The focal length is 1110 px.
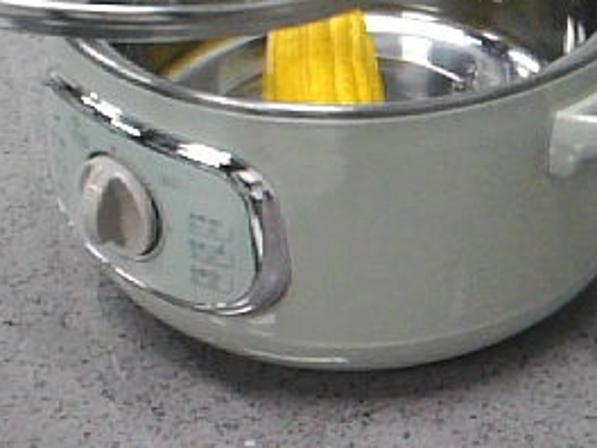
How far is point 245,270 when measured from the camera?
0.383 m

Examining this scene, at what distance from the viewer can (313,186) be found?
36.3 cm

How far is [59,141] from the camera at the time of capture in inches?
16.68

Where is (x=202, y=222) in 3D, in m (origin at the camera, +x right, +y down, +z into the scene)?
(-0.033, 0.000, 0.379)

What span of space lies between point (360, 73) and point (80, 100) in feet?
0.394

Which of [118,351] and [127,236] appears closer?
[127,236]

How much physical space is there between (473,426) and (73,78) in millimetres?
198

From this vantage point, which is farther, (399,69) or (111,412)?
(399,69)

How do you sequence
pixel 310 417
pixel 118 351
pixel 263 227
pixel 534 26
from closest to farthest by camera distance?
pixel 263 227 < pixel 310 417 < pixel 118 351 < pixel 534 26

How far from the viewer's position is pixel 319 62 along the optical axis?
45.8cm

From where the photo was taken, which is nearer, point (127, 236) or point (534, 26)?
point (127, 236)

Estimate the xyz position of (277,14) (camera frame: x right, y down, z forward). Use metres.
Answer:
(-0.007, -0.069, 0.373)

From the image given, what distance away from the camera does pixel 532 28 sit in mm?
502

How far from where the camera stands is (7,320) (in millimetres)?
477

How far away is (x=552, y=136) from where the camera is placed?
1.217ft

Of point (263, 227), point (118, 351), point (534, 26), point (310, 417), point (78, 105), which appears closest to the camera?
point (263, 227)

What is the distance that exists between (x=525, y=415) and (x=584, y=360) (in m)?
0.039

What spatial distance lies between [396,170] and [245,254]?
0.195 feet

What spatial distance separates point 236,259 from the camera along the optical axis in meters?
0.382

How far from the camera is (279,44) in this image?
47.5 cm

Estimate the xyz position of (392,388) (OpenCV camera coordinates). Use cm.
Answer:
(3.7, 6.5, 44.0)

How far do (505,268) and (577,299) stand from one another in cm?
9.0

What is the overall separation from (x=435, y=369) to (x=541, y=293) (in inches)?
2.21
